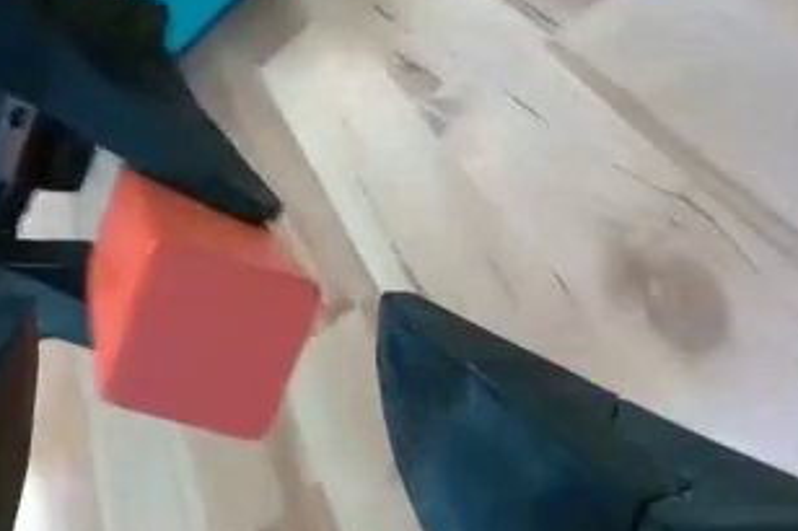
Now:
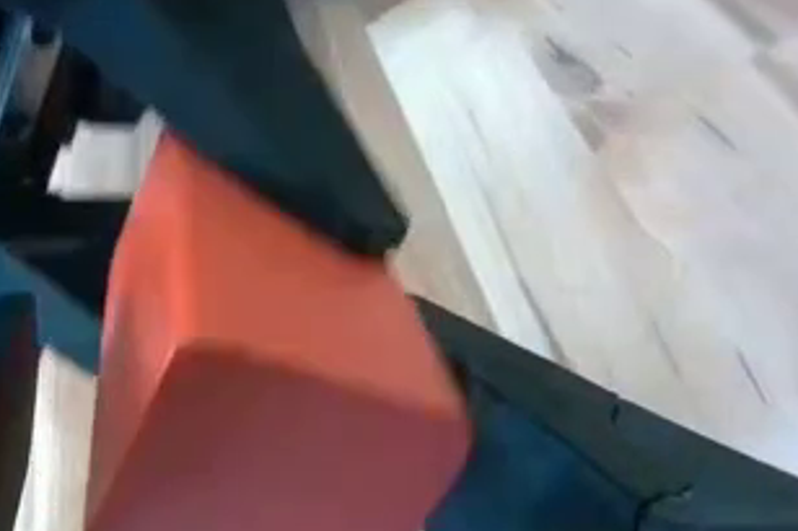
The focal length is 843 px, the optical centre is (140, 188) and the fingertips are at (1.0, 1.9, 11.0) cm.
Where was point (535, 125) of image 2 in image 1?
[395, 125]
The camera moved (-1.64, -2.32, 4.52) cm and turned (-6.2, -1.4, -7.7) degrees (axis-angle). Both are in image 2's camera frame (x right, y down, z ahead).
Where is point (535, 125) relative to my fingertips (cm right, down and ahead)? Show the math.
Same point in image 1: (395, 125)
Lens distortion: small
With the camera's turn undone = (395, 125) rotated by (6.2, 1.4, 7.7) degrees = (433, 69)
Parallax in x = 433 - 535 = -102 px
Pixels from centre = 433 - 140 = 293 px
Depth = (focal length × move right - pixels from centre × move ahead) / parallax = (843 × (-1.64) - 293 × 4.52) / (-102) = (-1382.52 - 1324.36) / (-102) = -2706.88 / (-102) = 26.5 cm
Right of the camera = (x - centre x) × depth / focal length = (535 - 140) × 26.5 / 843 = 12.4 cm
Down from the camera = (y - centre y) × depth / focal length = (125 - 188) × 26.5 / 843 = -2.0 cm
Offset = (right, down, depth) - fingertips = (12.4, -2.0, 26.5) - (1.0, 1.9, 11.0) = (11.4, -3.9, 15.5) cm
If I closed now, would that point be between the fingertips? no
